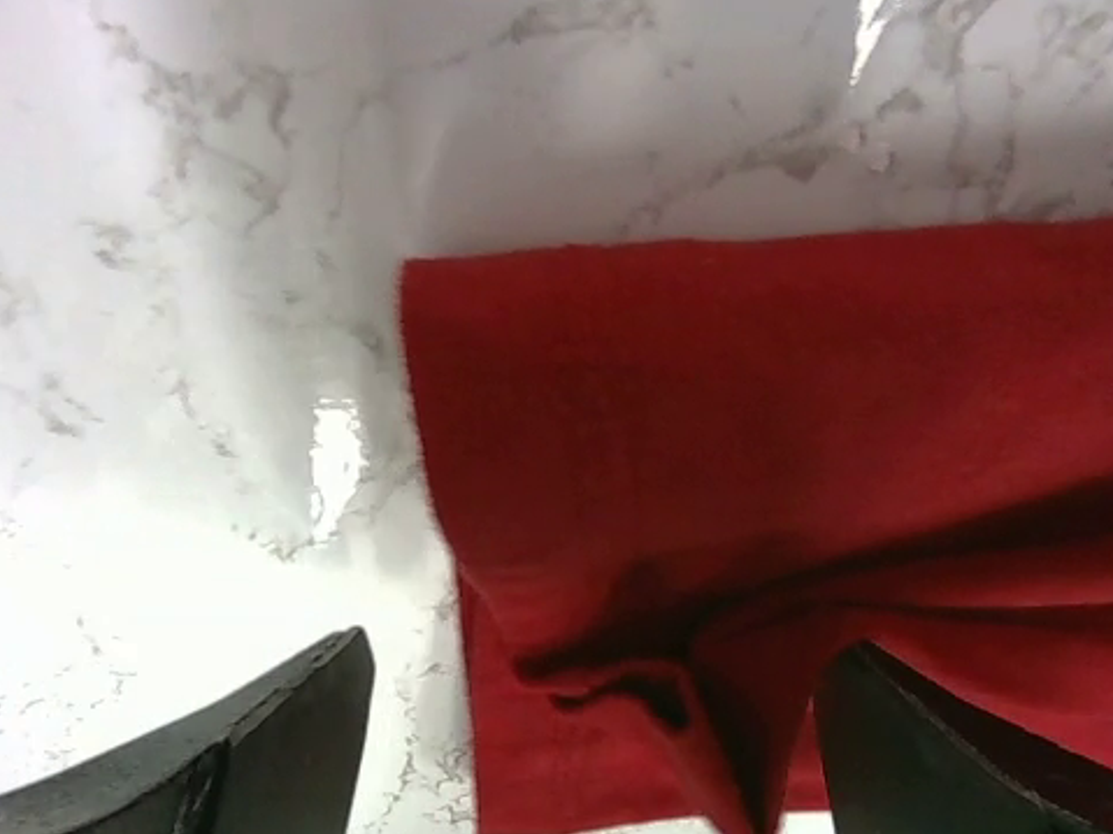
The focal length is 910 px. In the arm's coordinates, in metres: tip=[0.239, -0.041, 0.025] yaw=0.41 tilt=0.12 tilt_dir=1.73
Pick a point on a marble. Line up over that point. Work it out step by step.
Marble: pixel (135, 196)
Going straight down, the gripper lands at: (585, 616)
Offset right in the image ≈ -0.054 m
Offset up in the image ≈ 0.071 m
Image right, in the arm's axes = (cos(yaw), sin(yaw)) = (cos(0.41), sin(0.41)) = (0.917, 0.399)
Image up, in the arm's axes = (-sin(yaw), cos(yaw)) = (-0.399, 0.917)
Move = offset right × image right + offset up × image up = -0.054 × (0.917, 0.399) + 0.071 × (-0.399, 0.917) = (-0.078, 0.044) m
Goal = tip + move = (0.239, -0.041) + (-0.078, 0.044) = (0.161, 0.003) m
Length of the move = √((-0.078)² + 0.044²) = 0.090 m
Lined up already (within 0.02 m)? 0.090 ≥ 0.02, so no
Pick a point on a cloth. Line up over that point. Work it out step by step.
Cloth: pixel (1009, 451)
Going straight down, the gripper lands at: (585, 616)
Offset right in the image ≈ 0.063 m
Offset up in the image ≈ 0.034 m
Image right, in the arm's axes = (cos(yaw), sin(yaw)) = (cos(0.41), sin(0.41)) = (0.917, 0.399)
Image up, in the arm's axes = (-sin(yaw), cos(yaw)) = (-0.399, 0.917)
Move = offset right × image right + offset up × image up = 0.063 × (0.917, 0.399) + 0.034 × (-0.399, 0.917) = (0.044, 0.056) m
Goal = tip + move = (0.239, -0.041) + (0.044, 0.056) = (0.283, 0.015) m
Length of the move = √(0.044² + 0.056²) = 0.071 m
Lined up already (within 0.02 m)? 0.071 ≥ 0.02, so no
